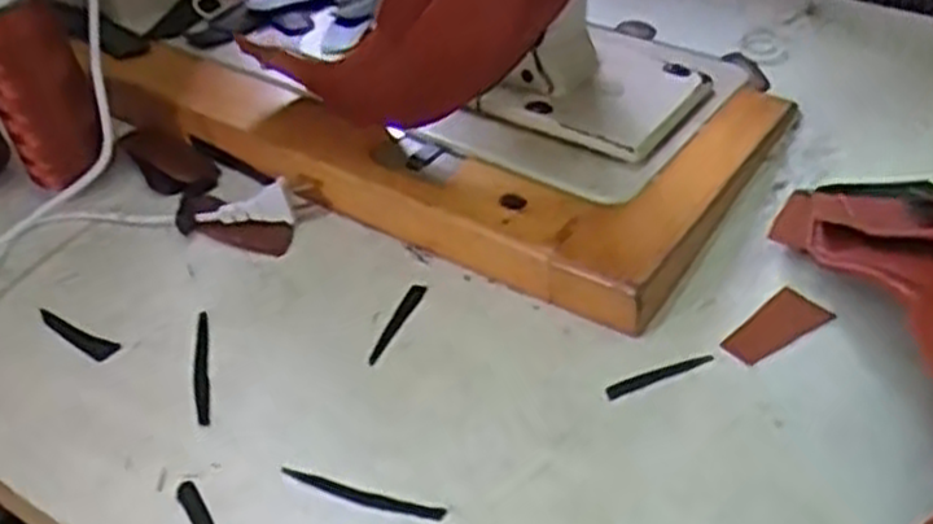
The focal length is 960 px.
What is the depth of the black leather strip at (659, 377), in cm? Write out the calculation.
Opposite edges: (606, 394), (709, 354)
Real size: about 5.0 cm
Apparent size = sqrt((709 - 606)^2 + (394 - 354)^2) = 110 px
Depth = focal length * real size / apparent size = 960 * 5.0 / 110 = 43.6 cm
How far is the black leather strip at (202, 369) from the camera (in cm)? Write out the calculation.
Opposite edges: (200, 312), (202, 426)
Real size: about 5.4 cm
Apparent size = sqrt((202 - 200)^2 + (426 - 312)^2) = 114 px
Depth = focal length * real size / apparent size = 960 * 5.4 / 114 = 45.5 cm
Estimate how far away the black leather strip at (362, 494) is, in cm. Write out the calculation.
Opposite edges: (281, 472), (446, 515)
Real size: about 7.0 cm
Apparent size = sqrt((446 - 281)^2 + (515 - 472)^2) = 171 px
Depth = focal length * real size / apparent size = 960 * 7.0 / 171 = 39.3 cm
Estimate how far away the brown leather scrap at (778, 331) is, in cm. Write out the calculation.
Opposite edges: (725, 351), (812, 301)
Real size: about 4.6 cm
Apparent size = sqrt((812 - 725)^2 + (351 - 301)^2) = 100 px
Depth = focal length * real size / apparent size = 960 * 4.6 / 100 = 44.2 cm
